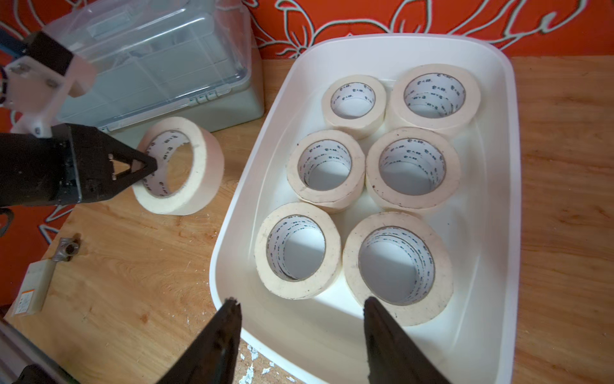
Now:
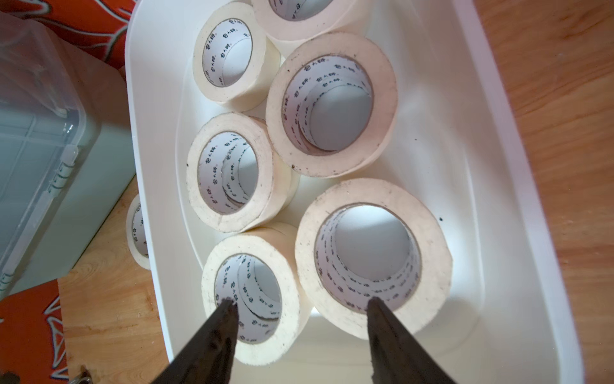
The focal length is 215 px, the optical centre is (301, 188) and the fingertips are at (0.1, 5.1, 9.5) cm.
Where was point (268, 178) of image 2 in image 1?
[353, 184]
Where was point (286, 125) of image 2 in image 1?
[379, 162]
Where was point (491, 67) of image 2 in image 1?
[518, 210]
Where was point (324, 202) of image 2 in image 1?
[384, 217]
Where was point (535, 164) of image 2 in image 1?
[518, 283]
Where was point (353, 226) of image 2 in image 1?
[379, 252]
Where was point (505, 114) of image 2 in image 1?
[515, 240]
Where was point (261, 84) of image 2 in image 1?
[365, 131]
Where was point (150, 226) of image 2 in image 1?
[251, 166]
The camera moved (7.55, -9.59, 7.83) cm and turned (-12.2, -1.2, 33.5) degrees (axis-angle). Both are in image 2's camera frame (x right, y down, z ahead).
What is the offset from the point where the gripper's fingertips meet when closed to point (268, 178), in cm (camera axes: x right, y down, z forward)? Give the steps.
Same point in image 1: (353, 184)
Lens distortion: small
With the camera's turn undone = (353, 184) rotated by (12.2, 1.2, -33.5) degrees = (335, 109)
Shift in y = 109 - 178 = -69 px
Pixels from centre = 109 - 188 = -79 px
Depth = (focal length × move down - pixels from centre × move ahead) / shift = (215 × (-9.59) - (-79) × 7.83) / (-69) = (-2061.85 - (-618.57)) / (-69) = -1443.28 / (-69) = 20.9 cm
Right of the camera = (x - centre x) × depth / focal length = (268 - 301) × 20.9 / 215 = -3.2 cm
Down from the camera = (y - centre y) × depth / focal length = (178 - 188) × 20.9 / 215 = -1.0 cm
Offset = (right, down, depth) - fingertips = (-3.2, -1.0, 20.9) - (0.1, 5.1, 9.5) = (-3.3, -6.1, 11.4) cm
Between the fingers? no
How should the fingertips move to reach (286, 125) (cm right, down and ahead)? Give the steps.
Same point in image 1: (379, 162)
Lens distortion: small
With the camera's turn undone = (379, 162) rotated by (12.2, 1.2, -33.5) degrees = (346, 71)
Shift in x = 346 - 286 = 60 px
Pixels from centre = 346 - 301 = 45 px
Depth = (focal length × move right - pixels from centre × move ahead) / shift = (215 × 7.55 - 45 × 7.83) / 60 = (1623.25 - 352.35) / 60 = 1270.9 / 60 = 21.2 cm
Right of the camera ≈ -1.4 cm
Down from the camera ≈ -5.7 cm
Offset = (right, down, depth) - fingertips = (-1.4, -5.7, 21.2) - (0.1, 5.1, 9.5) = (-1.5, -10.8, 11.7) cm
Between the fingers? no
